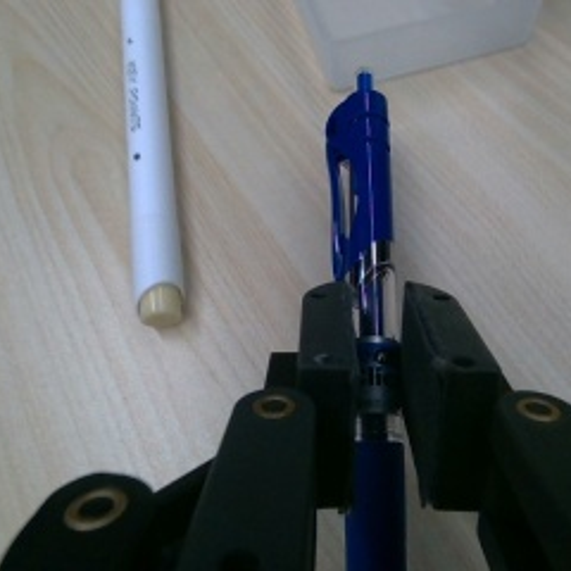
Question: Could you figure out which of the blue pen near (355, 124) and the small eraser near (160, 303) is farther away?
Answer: The small eraser

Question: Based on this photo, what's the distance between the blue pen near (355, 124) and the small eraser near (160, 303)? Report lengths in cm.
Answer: 6.5 cm

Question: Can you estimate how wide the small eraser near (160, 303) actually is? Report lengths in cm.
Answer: 1.1 cm

